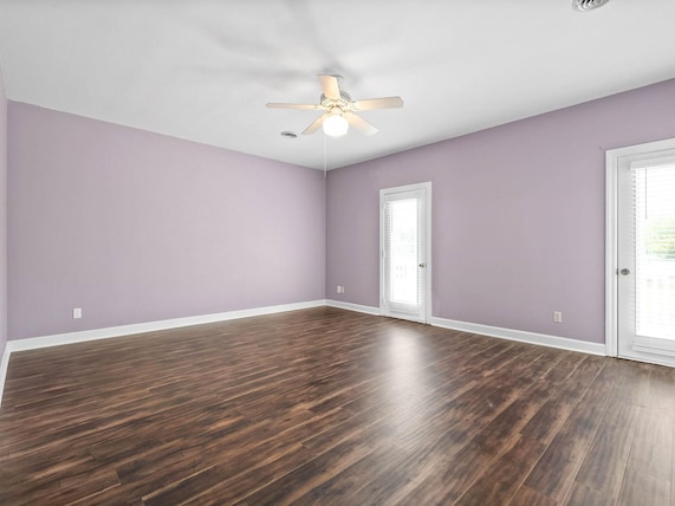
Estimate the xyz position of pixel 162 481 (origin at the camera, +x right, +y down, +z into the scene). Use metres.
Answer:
(-0.85, 1.12, 1.68)

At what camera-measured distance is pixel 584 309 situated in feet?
12.4

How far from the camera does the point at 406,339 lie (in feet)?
14.3

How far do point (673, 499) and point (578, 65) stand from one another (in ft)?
10.6

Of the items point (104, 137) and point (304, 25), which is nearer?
point (304, 25)

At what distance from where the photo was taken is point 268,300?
6200 mm

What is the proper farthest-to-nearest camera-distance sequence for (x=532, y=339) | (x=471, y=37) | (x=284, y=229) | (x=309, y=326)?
(x=284, y=229) > (x=309, y=326) > (x=532, y=339) > (x=471, y=37)

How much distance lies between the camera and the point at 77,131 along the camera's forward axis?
13.9 ft

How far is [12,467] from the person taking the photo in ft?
5.89

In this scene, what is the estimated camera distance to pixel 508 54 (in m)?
2.86

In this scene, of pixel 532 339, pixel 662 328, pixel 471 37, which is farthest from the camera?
pixel 532 339

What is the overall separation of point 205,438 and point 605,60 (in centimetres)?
428

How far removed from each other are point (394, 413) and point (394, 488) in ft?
2.52

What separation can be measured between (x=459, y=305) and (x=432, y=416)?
2848 mm

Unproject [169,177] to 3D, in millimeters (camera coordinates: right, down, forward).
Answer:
(-2439, -1092, 5005)

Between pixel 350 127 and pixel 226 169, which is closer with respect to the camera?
pixel 350 127

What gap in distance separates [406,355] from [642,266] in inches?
100

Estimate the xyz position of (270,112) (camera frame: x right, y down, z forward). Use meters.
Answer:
(-0.81, -1.68, 4.12)

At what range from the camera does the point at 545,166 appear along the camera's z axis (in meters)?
4.09

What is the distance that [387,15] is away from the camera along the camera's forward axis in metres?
2.39

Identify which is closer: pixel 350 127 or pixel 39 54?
pixel 39 54

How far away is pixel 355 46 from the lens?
2.74 metres

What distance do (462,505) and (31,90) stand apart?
5.09 meters
